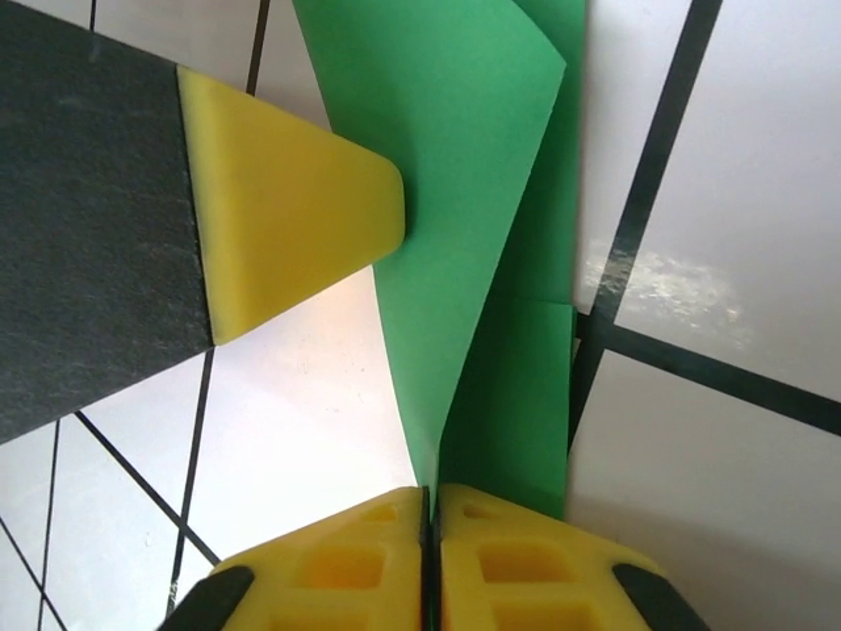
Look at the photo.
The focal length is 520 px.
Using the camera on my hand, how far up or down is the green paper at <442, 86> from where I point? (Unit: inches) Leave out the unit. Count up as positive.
+2.7
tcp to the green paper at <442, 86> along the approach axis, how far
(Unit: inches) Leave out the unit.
1.1
